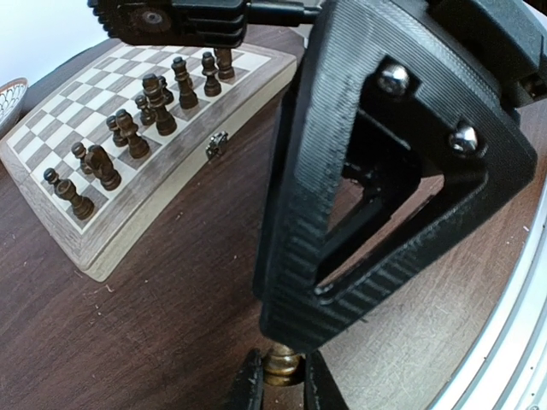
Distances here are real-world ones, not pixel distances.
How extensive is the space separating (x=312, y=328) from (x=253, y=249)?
0.435ft

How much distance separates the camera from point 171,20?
3.13 inches

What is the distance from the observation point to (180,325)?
16.5 cm

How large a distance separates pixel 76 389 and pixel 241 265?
15.1 cm

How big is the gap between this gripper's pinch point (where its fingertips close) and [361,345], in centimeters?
8.4

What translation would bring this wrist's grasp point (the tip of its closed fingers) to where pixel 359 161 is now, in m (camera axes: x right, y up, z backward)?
(0.029, 0.073, -0.012)

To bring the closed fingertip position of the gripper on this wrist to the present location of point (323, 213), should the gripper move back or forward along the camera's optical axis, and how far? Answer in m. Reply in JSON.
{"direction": "back", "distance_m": 0.035}

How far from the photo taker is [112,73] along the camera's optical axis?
11.39 inches

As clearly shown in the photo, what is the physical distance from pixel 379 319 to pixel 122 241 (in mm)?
182

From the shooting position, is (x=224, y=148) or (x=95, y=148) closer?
(x=95, y=148)

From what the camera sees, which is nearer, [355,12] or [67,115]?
[355,12]

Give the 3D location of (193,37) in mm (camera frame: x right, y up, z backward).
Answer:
(-32, 65, -89)

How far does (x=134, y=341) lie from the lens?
158mm

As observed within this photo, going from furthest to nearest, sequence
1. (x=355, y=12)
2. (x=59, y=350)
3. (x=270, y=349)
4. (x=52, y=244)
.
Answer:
(x=52, y=244), (x=59, y=350), (x=270, y=349), (x=355, y=12)

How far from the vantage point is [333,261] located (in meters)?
0.105

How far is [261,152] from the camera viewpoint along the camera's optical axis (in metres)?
0.239

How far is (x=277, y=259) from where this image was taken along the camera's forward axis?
60mm

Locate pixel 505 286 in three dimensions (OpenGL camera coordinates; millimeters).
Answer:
(170, -55, -168)

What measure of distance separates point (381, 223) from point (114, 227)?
16.8 cm

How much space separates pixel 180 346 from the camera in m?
0.158

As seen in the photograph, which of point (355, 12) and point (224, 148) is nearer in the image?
point (355, 12)

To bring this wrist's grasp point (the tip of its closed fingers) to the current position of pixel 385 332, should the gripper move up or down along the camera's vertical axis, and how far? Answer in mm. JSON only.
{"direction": "down", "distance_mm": 21}

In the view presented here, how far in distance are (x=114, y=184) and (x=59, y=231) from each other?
0.190ft

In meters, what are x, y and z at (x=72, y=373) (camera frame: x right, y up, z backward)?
(-0.146, -0.111, -0.142)

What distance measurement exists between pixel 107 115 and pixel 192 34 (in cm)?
21.1

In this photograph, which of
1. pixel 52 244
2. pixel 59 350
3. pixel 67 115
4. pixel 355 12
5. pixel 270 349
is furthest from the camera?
pixel 67 115

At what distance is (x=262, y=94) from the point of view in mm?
261
